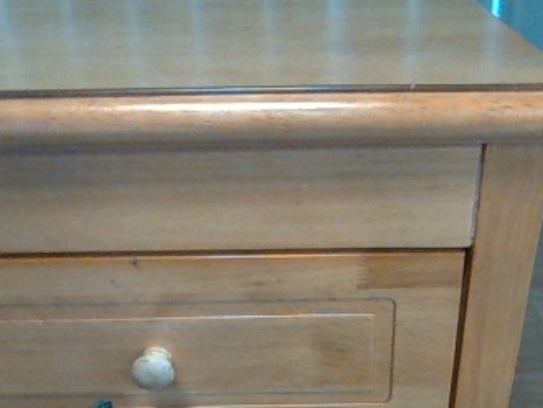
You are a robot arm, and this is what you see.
**Question:** Teleop here, how wide is the drawer knob seen at (152, 370) so I can set the jaws?
A) 2.4 centimetres
B) 3.7 centimetres
**Answer:** A)

**Question:** What depth would a depth sensor at the camera report for the drawer knob seen at (152, 370)?
A) 25.4 centimetres
B) 38.6 centimetres
**Answer:** B)

